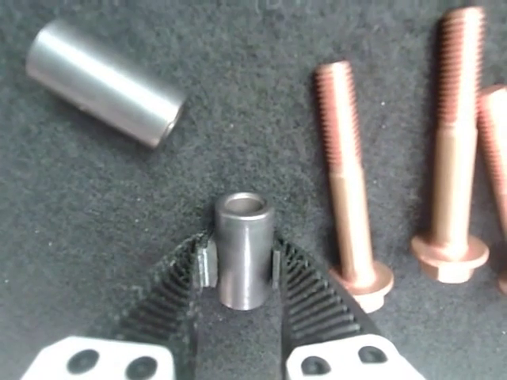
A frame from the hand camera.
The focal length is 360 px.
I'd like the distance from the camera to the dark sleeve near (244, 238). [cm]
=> roughly 11.1 cm
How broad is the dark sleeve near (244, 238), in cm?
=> roughly 1.8 cm
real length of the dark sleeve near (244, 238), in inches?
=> roughly 1.6 in
